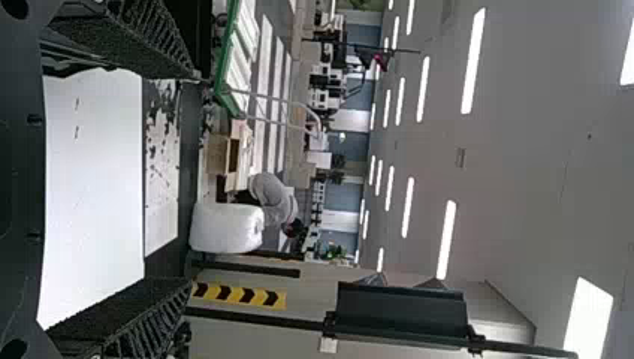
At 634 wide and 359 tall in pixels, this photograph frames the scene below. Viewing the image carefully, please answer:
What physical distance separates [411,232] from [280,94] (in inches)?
141.19

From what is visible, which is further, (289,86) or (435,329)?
(289,86)

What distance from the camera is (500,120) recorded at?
333.3 cm

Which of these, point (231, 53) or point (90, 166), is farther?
point (231, 53)

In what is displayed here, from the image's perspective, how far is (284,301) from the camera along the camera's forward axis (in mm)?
2543

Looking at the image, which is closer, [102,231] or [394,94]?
[102,231]

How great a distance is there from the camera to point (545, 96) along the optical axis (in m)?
2.633

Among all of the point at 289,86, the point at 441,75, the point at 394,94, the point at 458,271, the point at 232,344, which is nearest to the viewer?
the point at 232,344

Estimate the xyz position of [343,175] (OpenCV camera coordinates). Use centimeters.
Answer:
(95.0, -8.3, 1190.3)

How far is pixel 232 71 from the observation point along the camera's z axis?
2561mm

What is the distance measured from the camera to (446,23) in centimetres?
555.2

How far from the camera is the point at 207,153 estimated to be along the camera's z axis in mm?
2734

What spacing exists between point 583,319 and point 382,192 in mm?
8273

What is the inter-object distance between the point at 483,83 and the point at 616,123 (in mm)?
2085

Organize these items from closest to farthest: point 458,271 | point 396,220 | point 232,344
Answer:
point 232,344
point 458,271
point 396,220

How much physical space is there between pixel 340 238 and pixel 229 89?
10.015m

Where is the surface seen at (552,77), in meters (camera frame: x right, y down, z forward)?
(1.877, -0.807, 2.562)

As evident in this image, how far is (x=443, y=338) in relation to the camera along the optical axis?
167.2 cm

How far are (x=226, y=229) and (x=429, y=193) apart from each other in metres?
3.931

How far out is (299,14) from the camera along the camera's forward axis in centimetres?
629.8

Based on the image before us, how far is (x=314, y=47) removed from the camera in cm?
653.2

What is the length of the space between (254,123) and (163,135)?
2.221 meters

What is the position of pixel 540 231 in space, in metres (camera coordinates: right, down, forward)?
(1.729, 0.412, 2.490)
